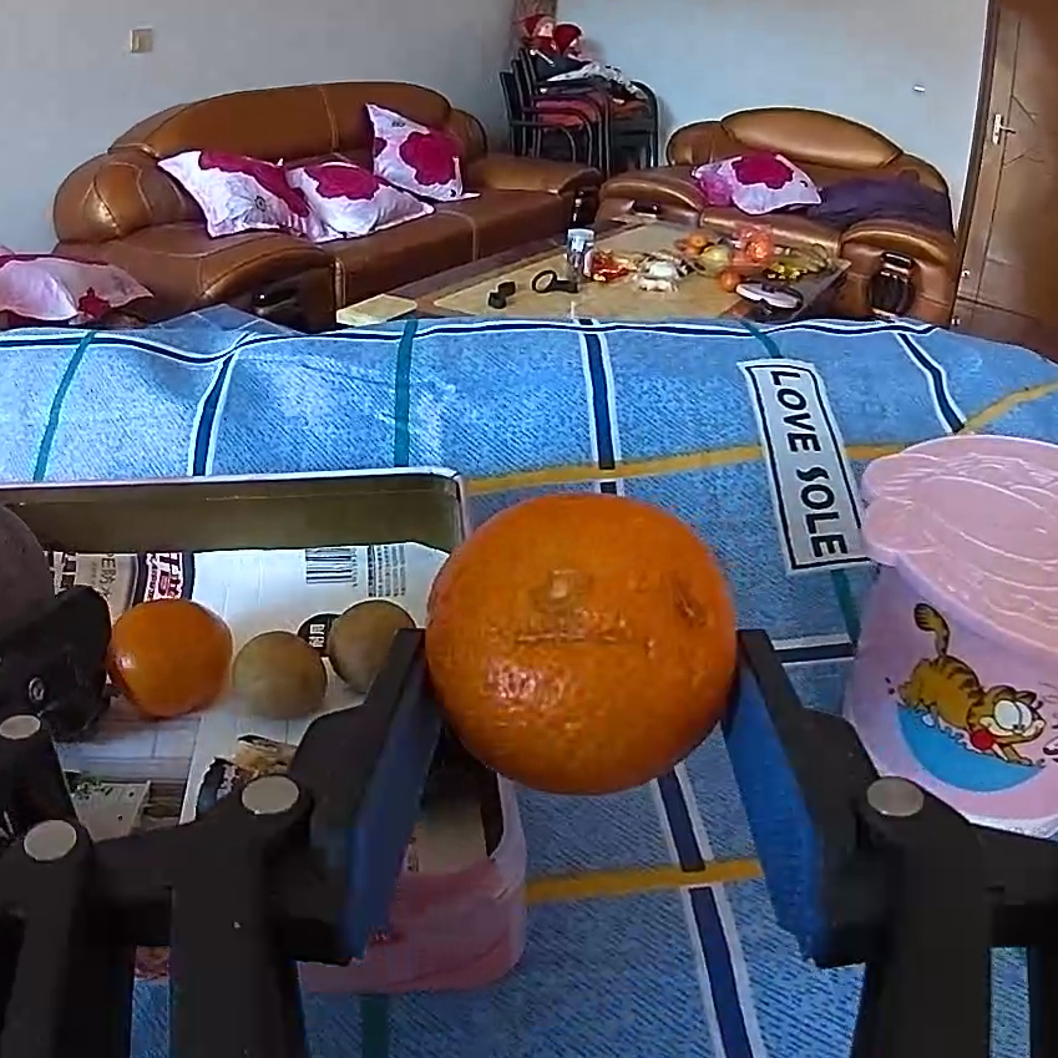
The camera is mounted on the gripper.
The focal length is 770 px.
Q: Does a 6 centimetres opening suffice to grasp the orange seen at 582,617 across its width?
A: Yes.
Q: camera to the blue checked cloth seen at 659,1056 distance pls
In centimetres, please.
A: About 12.4 centimetres.
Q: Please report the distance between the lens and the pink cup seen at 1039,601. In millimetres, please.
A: About 143 millimetres.
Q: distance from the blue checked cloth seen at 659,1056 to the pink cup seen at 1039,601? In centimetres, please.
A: About 12.8 centimetres.
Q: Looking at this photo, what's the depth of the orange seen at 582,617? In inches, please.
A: About 3.9 inches.
